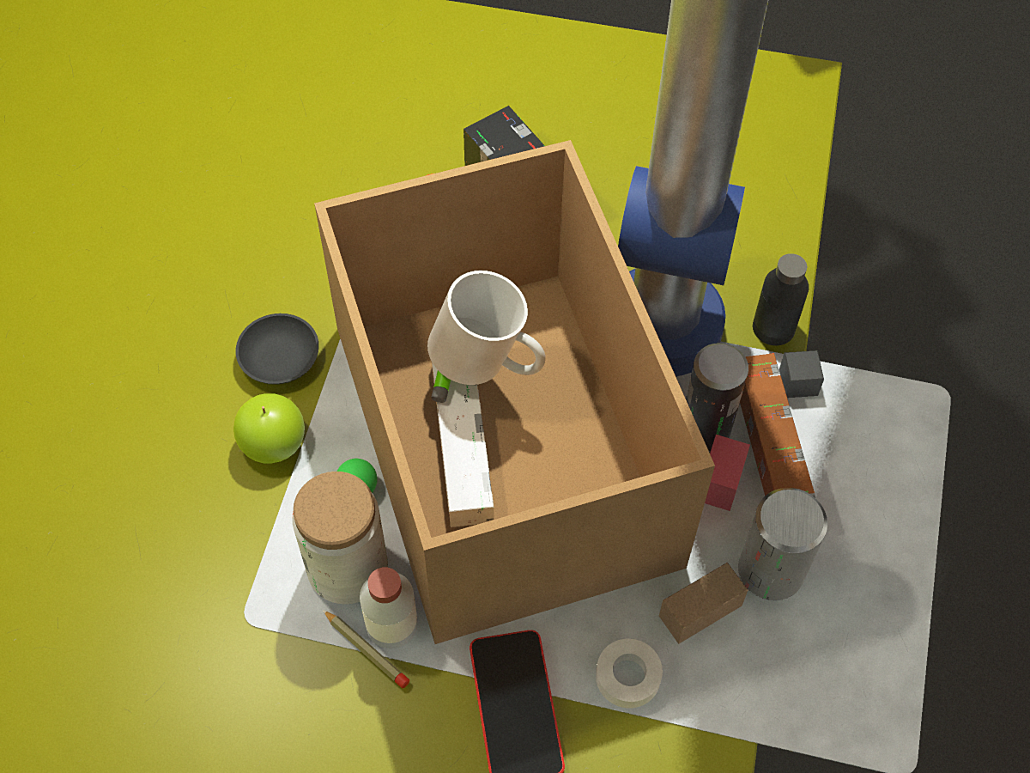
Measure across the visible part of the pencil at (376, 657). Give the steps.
True span ≈ 11.2 cm
Opposite edges: (323, 610), (407, 685)
Apparent span = √((407 − 323)² + (685 − 610)²) = 113 px
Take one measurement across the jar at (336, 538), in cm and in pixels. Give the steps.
True span ≈ 7.6 cm
Opposite edges: (300, 547), (381, 527)
Apparent span = √((381 − 300)² + (547 − 527)²) = 83 px
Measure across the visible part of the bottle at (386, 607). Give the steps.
True span ≈ 4.9 cm
Opposite edges: (362, 613), (414, 602)
Apparent span = √((414 − 362)² + (613 − 602)²) = 53 px
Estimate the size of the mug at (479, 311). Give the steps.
True span ≈ 10.9 cm
Opposite edges: (472, 271), (491, 378)
Apparent span = √((491 − 472)² + (378 − 271)²) = 109 px
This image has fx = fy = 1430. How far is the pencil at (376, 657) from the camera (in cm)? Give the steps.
Distance from the camera = focal length × true span / apparent span = 1430 × 11.2 / 113 = 141.7 cm
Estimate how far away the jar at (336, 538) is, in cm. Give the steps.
Distance from the camera = focal length × true span / apparent span = 1430 × 7.6 / 83 = 130.9 cm
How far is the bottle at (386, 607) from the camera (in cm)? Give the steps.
Distance from the camera = focal length × true span / apparent span = 1430 × 4.9 / 53 = 132.2 cm
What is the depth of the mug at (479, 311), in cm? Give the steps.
Distance from the camera = focal length × true span / apparent span = 1430 × 10.9 / 109 = 143.0 cm
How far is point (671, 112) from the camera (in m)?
1.22
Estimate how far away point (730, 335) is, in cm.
155.7
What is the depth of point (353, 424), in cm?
149.5
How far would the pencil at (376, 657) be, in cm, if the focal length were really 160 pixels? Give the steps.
Distance from the camera = focal length × true span / apparent span = 160 × 11.2 / 113 = 15.9 cm
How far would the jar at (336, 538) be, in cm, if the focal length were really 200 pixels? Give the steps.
Distance from the camera = focal length × true span / apparent span = 200 × 7.6 / 83 = 18.3 cm
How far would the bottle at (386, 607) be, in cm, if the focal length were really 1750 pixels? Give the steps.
Distance from the camera = focal length × true span / apparent span = 1750 × 4.9 / 53 = 161.8 cm
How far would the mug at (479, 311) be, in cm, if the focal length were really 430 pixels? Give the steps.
Distance from the camera = focal length × true span / apparent span = 430 × 10.9 / 109 = 43.0 cm
